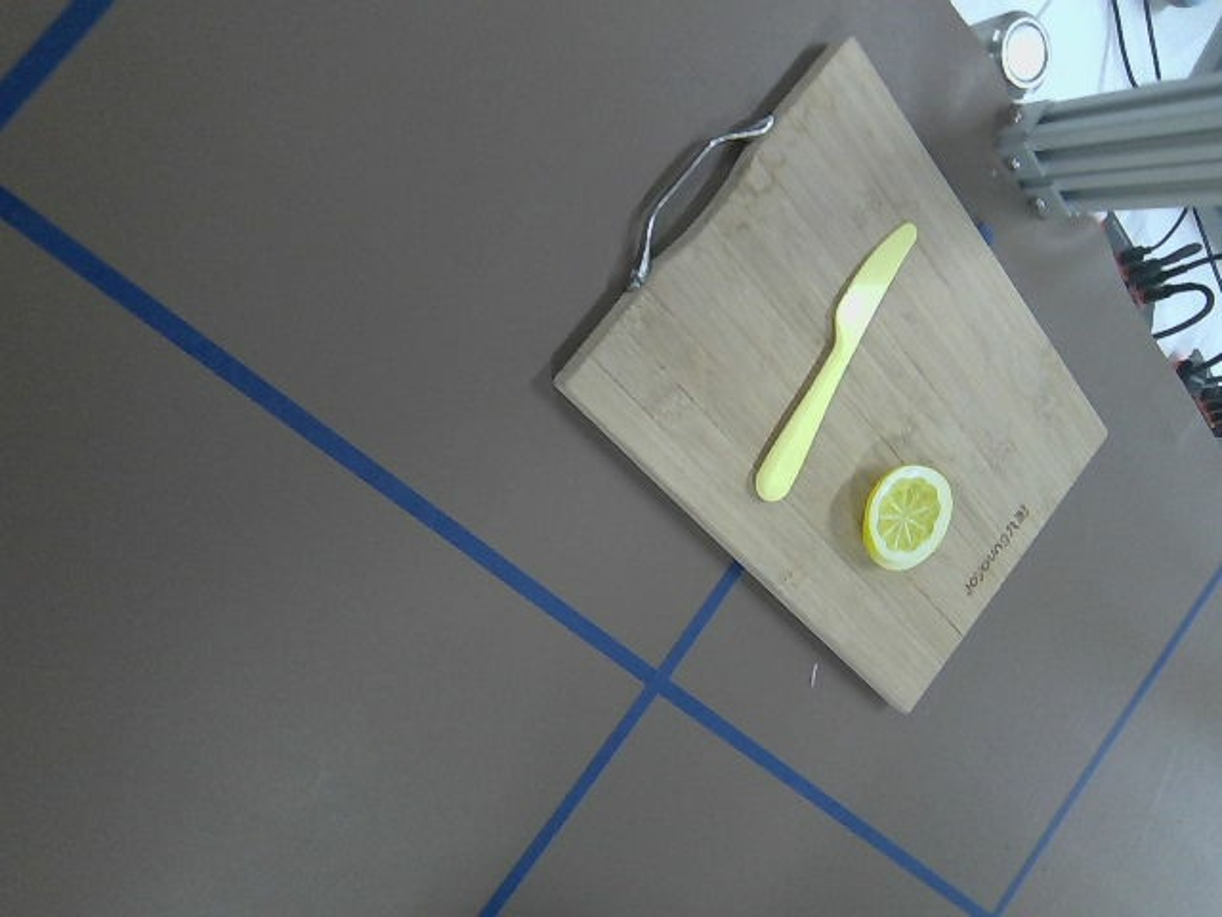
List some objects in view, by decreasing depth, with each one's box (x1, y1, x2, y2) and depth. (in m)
yellow lemon half: [863, 464, 953, 571]; 0.517 m
yellow knife: [756, 222, 916, 502]; 0.492 m
wooden cutting board: [556, 40, 1106, 713]; 0.459 m

